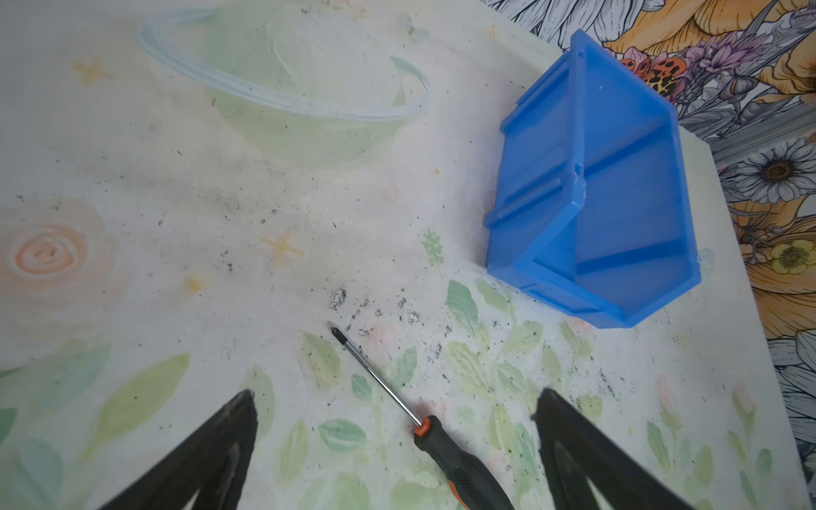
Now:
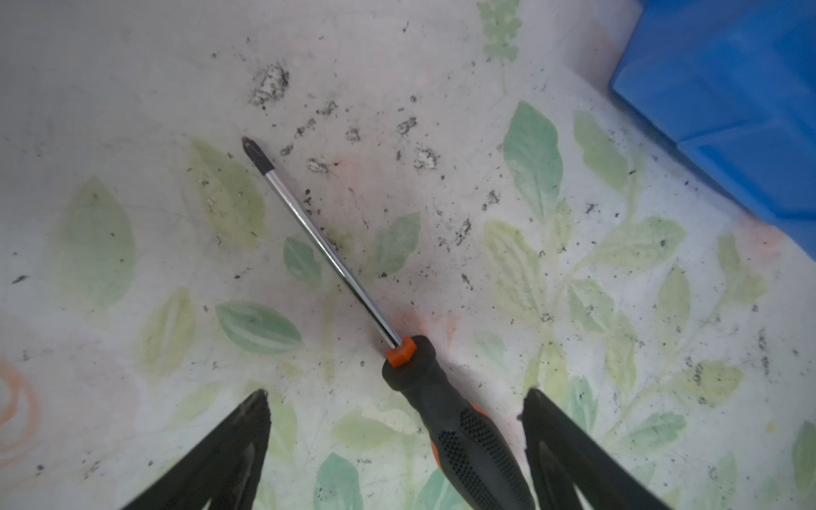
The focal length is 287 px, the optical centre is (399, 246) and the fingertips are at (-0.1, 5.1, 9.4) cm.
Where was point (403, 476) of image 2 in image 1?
out of view
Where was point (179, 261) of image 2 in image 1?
[298, 402]
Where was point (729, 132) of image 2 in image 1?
[540, 284]
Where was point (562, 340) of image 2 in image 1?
[502, 401]
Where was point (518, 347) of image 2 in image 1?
[481, 412]
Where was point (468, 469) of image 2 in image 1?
[473, 488]
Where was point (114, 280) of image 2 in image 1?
[263, 422]
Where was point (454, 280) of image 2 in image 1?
[439, 379]
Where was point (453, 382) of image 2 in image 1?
[453, 440]
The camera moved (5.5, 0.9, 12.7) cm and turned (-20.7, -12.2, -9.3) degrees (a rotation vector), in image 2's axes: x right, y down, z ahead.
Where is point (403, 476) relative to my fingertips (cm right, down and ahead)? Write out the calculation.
Match in image 1: out of view, so can't triangulate
Depth ~ 14.5 cm
Right of the camera ~ 0.2 cm
Down from the camera ~ 10.9 cm
From the fingertips = (right, down, depth) - fingertips = (0.2, 10.9, 14.5) - (-0.1, 5.1, 9.4) = (0.3, 5.8, 5.1) cm
Is that point where the fingertips would close? no
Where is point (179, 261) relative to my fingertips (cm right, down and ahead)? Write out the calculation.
Match in image 1: (298, 402)
Lens distortion: small
With the camera's turn undone = (298, 402) rotated by (20.7, 12.2, 9.3) degrees = (358, 271)
Parallax in x = 358 - 179 = 179 px
Pixels from centre = 358 - 399 = -41 px
Depth = (focal length * move right - pixels from centre * move ahead) / parallax = (287 * 5.5 - (-41) * 12.7) / 179 = (1578.5 - (-520.7)) / 179 = 2099.2 / 179 = 11.7 cm
Right of the camera = (x - centre x) * depth / focal length = (179 - 399) * 11.7 / 287 = -9.0 cm
Down from the camera = (y - centre y) * depth / focal length = (261 - 246) * 11.7 / 287 = 0.6 cm
From the fingertips = (right, down, depth) - fingertips = (-9.0, 0.6, 11.7) - (-0.1, 5.1, 9.4) = (-8.9, -4.5, 2.3) cm
Is that point where the fingertips would close? no
